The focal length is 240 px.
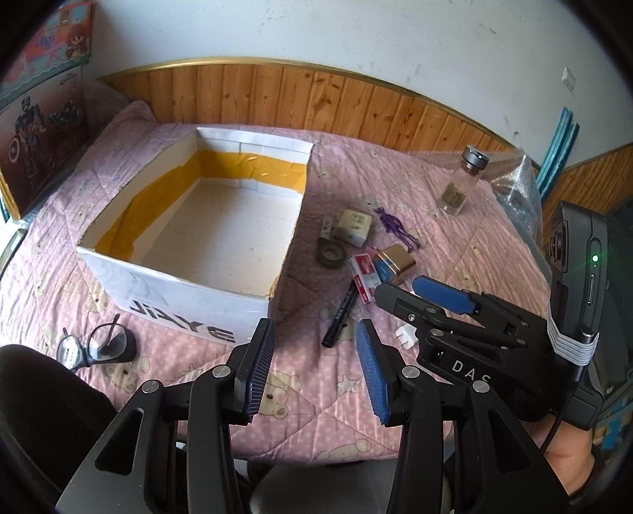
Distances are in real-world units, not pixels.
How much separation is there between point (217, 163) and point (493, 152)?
0.99 meters

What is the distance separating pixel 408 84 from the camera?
0.57m

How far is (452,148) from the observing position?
735 millimetres

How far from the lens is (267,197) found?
0.45m

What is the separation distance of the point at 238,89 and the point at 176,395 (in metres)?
0.78

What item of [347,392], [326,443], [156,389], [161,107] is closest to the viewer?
[156,389]

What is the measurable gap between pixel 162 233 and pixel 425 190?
0.63 metres

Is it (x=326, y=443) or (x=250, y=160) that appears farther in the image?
(x=250, y=160)

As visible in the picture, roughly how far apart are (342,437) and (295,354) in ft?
0.38

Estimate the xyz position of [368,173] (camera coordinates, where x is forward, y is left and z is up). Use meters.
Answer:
(0.590, -0.143, 0.228)

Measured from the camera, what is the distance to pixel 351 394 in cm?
25.2

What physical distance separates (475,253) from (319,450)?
0.51 m

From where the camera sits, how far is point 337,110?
652 millimetres

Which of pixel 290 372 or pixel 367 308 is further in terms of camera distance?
pixel 367 308

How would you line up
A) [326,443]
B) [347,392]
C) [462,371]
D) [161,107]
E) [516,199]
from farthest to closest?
[516,199] > [161,107] > [347,392] > [326,443] > [462,371]

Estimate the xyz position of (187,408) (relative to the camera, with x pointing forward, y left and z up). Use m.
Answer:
(0.063, 0.042, -0.049)

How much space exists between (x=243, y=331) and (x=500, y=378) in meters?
0.21

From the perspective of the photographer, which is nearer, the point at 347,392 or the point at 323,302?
the point at 347,392

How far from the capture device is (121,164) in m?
0.45

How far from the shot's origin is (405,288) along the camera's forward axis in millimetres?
376

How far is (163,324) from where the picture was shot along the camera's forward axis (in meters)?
0.25

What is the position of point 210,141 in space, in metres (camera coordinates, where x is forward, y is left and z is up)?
(0.371, 0.184, 0.216)

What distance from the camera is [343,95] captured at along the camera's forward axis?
2.004 ft
